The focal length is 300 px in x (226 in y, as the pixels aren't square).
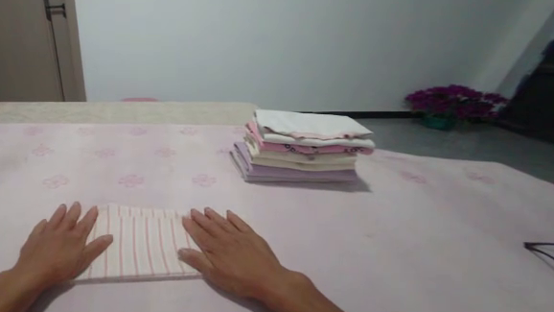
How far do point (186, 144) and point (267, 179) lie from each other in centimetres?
24.8

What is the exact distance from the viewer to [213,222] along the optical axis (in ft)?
1.521

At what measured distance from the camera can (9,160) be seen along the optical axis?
50.6cm

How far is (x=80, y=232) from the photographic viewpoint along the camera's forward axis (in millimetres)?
382

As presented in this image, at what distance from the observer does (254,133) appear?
1.966 feet

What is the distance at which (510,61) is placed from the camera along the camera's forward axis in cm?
267.5

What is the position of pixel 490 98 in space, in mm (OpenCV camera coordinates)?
(1279, -521, 2573)

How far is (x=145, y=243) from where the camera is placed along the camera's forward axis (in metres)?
0.412

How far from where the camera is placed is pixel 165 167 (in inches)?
24.45

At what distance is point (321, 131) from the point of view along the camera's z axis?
0.603 meters

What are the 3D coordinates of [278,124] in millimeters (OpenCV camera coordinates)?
(0, -79, 601)

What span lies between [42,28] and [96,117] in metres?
1.394

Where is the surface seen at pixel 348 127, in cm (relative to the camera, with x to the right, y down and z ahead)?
(11.9, -7.2, 63.5)

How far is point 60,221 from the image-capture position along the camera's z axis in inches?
15.33

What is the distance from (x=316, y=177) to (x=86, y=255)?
18.08 inches

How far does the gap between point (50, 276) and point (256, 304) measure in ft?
0.769

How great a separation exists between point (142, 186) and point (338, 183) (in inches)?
15.32
